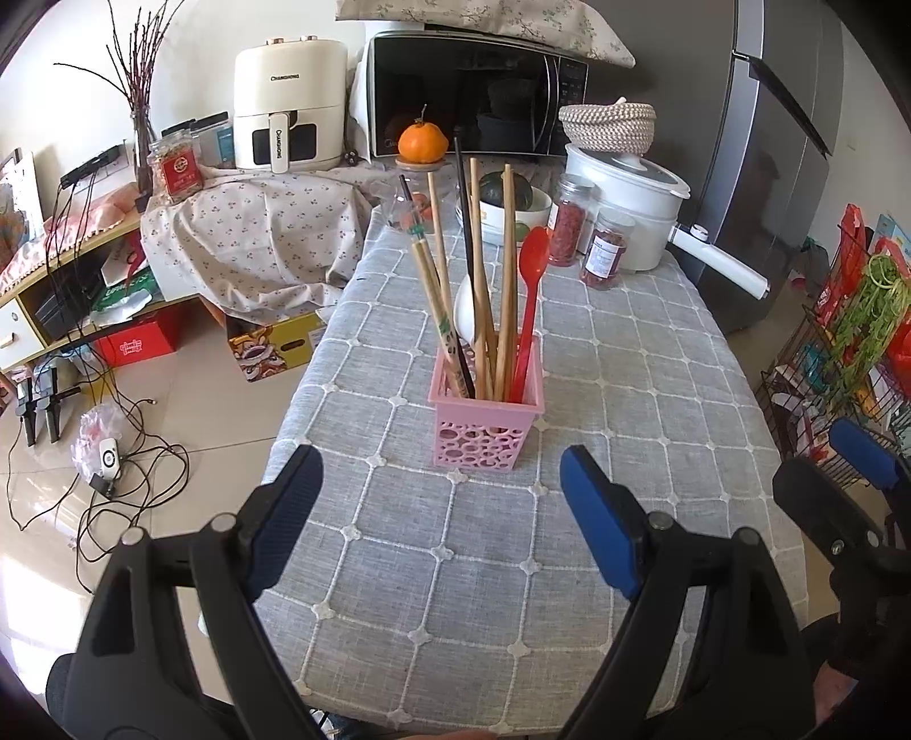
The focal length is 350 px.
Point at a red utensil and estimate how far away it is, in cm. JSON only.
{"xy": [533, 255], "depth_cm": 25.9}
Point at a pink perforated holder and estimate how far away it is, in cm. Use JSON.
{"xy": [482, 435], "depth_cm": 25.3}
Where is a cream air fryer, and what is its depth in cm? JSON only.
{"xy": [289, 86], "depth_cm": 44.7}
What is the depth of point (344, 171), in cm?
59.8
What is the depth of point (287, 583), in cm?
20.6
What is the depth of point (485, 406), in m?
0.226
